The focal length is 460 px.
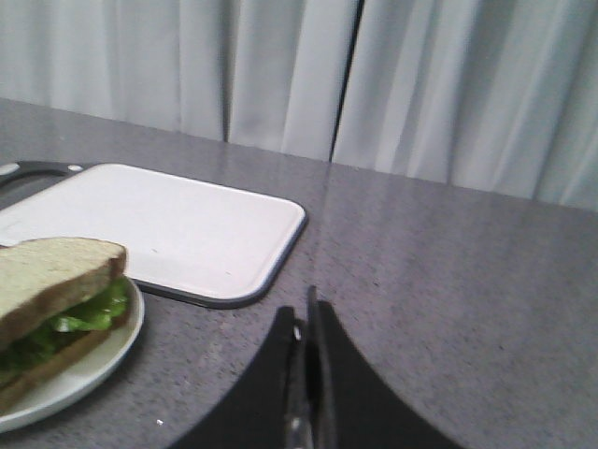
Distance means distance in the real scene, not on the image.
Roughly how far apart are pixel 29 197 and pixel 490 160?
648mm

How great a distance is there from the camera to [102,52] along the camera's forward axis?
0.816 meters

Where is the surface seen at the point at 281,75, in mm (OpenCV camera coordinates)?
(-24, -233, 778)

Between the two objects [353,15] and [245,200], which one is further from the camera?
[353,15]

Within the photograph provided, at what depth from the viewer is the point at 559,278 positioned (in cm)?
52.3

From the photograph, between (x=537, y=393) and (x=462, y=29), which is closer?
(x=537, y=393)

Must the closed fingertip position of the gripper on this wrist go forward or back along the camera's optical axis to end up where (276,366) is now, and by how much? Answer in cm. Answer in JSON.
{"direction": "back", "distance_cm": 3.3}

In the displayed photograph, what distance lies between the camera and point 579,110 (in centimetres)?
67.8

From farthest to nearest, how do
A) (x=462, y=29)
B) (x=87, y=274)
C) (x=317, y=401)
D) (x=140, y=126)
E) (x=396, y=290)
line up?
(x=140, y=126) > (x=462, y=29) > (x=396, y=290) > (x=87, y=274) > (x=317, y=401)

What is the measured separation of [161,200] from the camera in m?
0.570

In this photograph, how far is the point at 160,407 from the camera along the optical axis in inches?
12.03

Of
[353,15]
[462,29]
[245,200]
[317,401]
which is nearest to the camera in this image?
[317,401]

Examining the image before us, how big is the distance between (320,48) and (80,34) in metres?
0.426

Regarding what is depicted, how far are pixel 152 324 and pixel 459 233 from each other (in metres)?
0.400

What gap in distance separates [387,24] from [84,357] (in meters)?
0.597

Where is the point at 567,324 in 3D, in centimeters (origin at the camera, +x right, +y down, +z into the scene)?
(26.0, 10.5, 44.4)

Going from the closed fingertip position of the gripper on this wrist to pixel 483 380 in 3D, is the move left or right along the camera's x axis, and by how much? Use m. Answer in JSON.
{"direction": "right", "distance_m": 0.144}

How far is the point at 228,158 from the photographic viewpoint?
748mm

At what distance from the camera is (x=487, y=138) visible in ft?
2.367

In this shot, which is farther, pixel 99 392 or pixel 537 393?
pixel 537 393

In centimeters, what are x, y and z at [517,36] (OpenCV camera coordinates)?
(31.4, -25.3, 66.1)

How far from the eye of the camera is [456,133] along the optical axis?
727 millimetres

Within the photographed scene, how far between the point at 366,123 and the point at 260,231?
1.080 feet

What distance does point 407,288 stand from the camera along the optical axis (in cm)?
46.8

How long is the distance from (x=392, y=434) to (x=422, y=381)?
0.319 metres

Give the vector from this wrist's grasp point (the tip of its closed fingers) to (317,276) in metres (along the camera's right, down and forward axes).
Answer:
(0.018, 0.032, 0.352)

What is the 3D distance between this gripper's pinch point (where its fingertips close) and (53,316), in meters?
0.234
